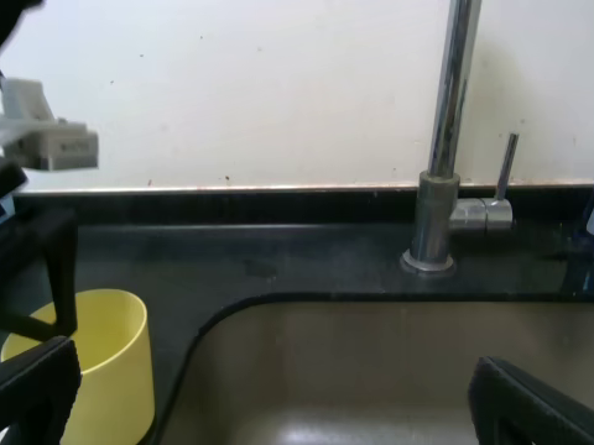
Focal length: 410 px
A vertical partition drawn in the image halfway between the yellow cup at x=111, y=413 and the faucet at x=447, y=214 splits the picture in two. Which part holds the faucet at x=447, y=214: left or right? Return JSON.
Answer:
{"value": "right"}
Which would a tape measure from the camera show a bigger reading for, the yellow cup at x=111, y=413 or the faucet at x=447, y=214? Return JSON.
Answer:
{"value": "the faucet"}
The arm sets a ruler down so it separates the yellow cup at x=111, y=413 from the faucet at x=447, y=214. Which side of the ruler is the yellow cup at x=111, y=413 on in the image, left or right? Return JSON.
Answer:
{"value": "left"}
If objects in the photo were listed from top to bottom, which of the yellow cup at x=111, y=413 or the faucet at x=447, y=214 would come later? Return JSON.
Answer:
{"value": "the yellow cup"}
